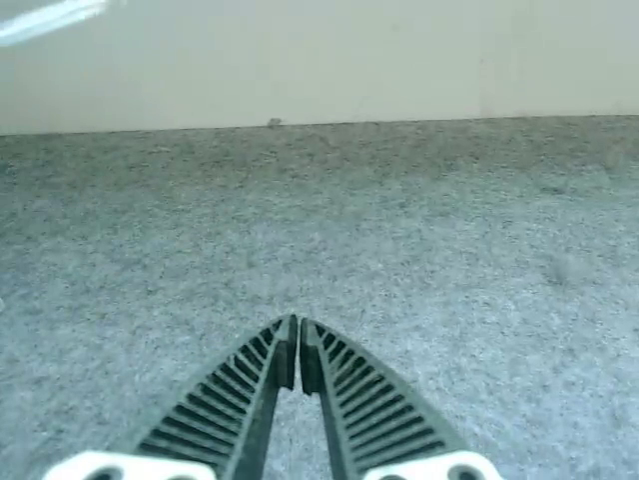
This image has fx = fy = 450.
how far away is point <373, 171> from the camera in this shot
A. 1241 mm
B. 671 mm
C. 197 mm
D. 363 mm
D
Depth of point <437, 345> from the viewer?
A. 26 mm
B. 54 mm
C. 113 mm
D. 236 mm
D
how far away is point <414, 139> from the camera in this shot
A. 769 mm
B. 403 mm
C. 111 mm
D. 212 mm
B
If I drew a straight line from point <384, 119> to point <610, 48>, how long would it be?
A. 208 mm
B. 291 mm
A
